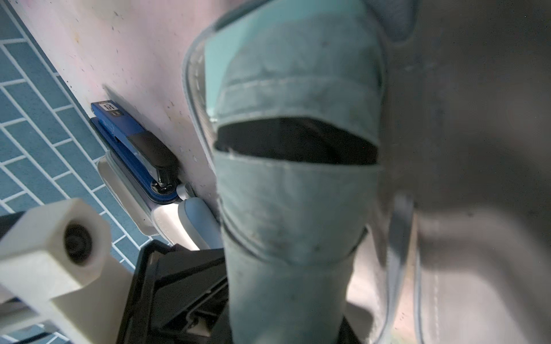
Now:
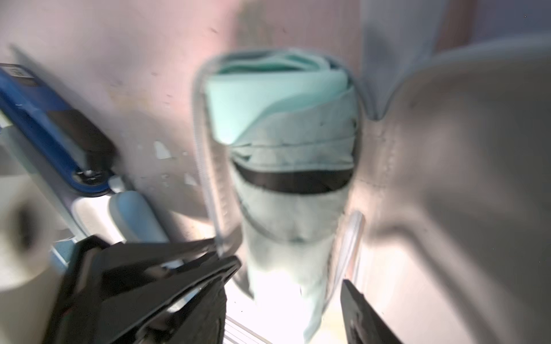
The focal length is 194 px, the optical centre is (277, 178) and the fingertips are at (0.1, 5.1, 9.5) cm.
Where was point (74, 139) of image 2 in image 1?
[146, 156]
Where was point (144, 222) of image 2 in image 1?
[205, 226]
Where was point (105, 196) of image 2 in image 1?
[174, 203]
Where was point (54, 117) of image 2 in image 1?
[134, 140]
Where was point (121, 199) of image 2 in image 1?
[187, 205]
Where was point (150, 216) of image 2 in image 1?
[210, 218]
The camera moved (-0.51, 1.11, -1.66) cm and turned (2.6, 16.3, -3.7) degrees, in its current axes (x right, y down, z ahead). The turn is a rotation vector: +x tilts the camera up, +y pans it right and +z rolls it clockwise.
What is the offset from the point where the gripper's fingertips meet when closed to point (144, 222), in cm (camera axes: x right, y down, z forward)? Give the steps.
In image 1: (205, 226)
Lens distortion: small
With the camera's turn undone = (205, 226) rotated by (-2.6, -16.3, 3.7) degrees = (127, 237)
Disparity in x = 127 - 144 = -17 px
Pixels from centre = 127 - 277 = -150 px
Depth = (focal length * move right - pixels from centre * move ahead) / disparity = (194 * (-0.51) - (-150) * (-1.66)) / (-17) = (-98.94 - 249) / (-17) = -347.94 / (-17) = 20.5 cm
Right of the camera: about -14.2 cm
Down from the camera: about 4.4 cm
Offset = (right, down, depth) - fingertips = (-14.2, 4.4, 20.5) - (0.1, 5.1, 9.5) = (-14.3, -0.7, 11.0) cm
Would closing now pinch that exact spot? no
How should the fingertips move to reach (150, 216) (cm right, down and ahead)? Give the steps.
In image 1: (210, 218)
Lens distortion: small
With the camera's turn undone = (210, 218) rotated by (-2.6, -16.3, 3.7) degrees = (135, 227)
Disparity in x = 135 - 150 = -15 px
Pixels from centre = 135 - 277 = -142 px
Depth = (focal length * move right - pixels from centre * move ahead) / disparity = (194 * (-0.51) - (-142) * (-1.66)) / (-15) = (-98.94 - 235.72) / (-15) = -334.66 / (-15) = 22.3 cm
Right of the camera: about -14.7 cm
Down from the camera: about 4.1 cm
Offset = (right, down, depth) - fingertips = (-14.7, 4.1, 22.3) - (0.1, 5.1, 9.5) = (-14.8, -1.0, 12.8) cm
Would closing now pinch that exact spot? no
